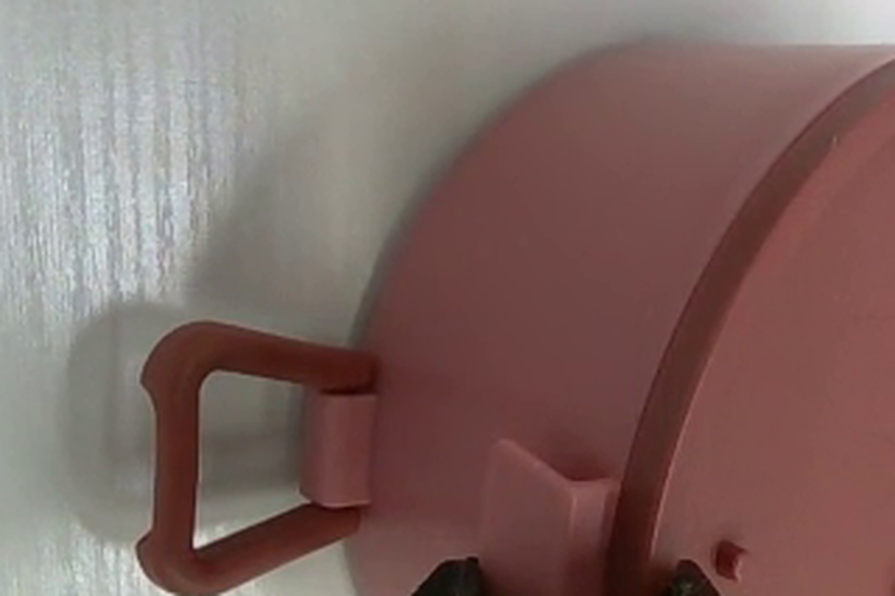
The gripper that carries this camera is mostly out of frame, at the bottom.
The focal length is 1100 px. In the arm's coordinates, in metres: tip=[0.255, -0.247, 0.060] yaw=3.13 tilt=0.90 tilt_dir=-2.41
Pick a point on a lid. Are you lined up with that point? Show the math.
Lid: at (885, 435)
Spot straight below the gripper: (368, 498)
Error right in the image: about 0.062 m
Error up in the image: about 0.011 m
Image right, in the arm's axes = (cos(yaw), sin(yaw)) = (cos(3.13), sin(3.13)) = (-1.000, 0.012)
Image up, in the arm's axes = (-sin(yaw), cos(yaw)) = (-0.012, -1.000)
Move = error right * image right + error up * image up = 0.062 * (-1.000, 0.012) + 0.011 * (-0.012, -1.000) = (-0.062, -0.010) m
Target = tip + move = (0.255, -0.247) + (-0.062, -0.010) = (0.193, -0.257) m
Distance to move = sqrt((-0.062)^2 + (-0.010)^2) = 0.063 m
Lined up (within 0.02 m)? 0.063 >= 0.02, so no
